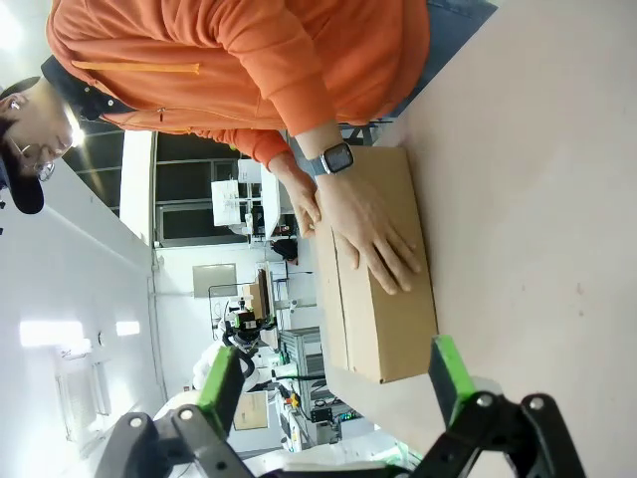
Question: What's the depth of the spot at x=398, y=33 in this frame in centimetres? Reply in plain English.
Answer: The depth at the spot at x=398, y=33 is 55.3 cm.

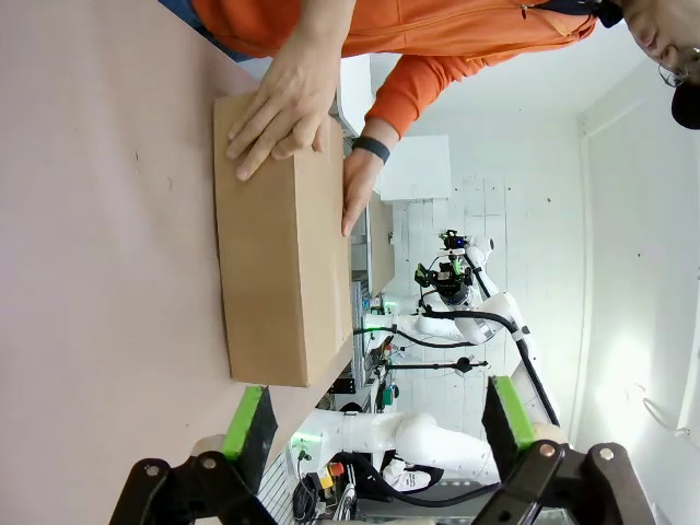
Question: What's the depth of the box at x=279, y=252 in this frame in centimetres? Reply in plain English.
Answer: The depth at the box at x=279, y=252 is 43.1 cm.

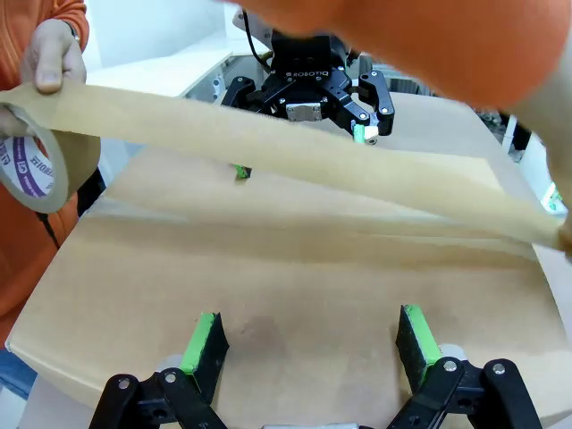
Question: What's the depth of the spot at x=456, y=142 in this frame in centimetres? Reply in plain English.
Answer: The depth at the spot at x=456, y=142 is 51.2 cm.

